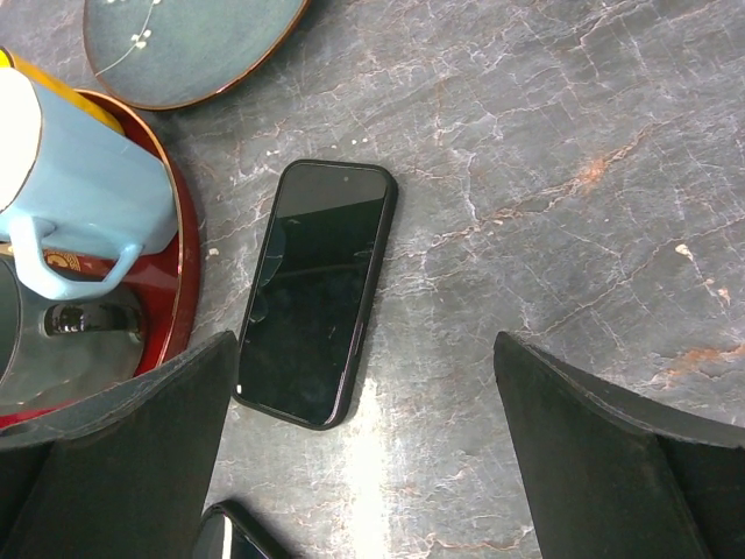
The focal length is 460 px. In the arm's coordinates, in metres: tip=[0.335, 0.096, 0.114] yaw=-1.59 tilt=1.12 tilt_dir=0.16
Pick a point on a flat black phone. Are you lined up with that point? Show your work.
Flat black phone: pixel (316, 292)
Where the gripper would land if lowered vertically: (432, 359)
Error right in the picture ≈ -0.063 m
Error up in the picture ≈ 0.038 m
Picture right, in the arm's axes = (cos(yaw), sin(yaw)) = (cos(-1.59), sin(-1.59)) = (-0.019, -1.000)
Picture up, in the arm's axes = (-sin(yaw), cos(yaw)) = (1.000, -0.019)
Move = error right × picture right + error up × picture up = -0.063 × (-0.019, -1.000) + 0.038 × (1.000, -0.019) = (0.039, 0.062) m
Goal = tip + move = (0.335, 0.096) + (0.039, 0.062) = (0.374, 0.158) m
Distance to move = √(0.039² + 0.062²) = 0.073 m
Lined up (within 0.02 m)? 0.073 ≥ 0.02, so no
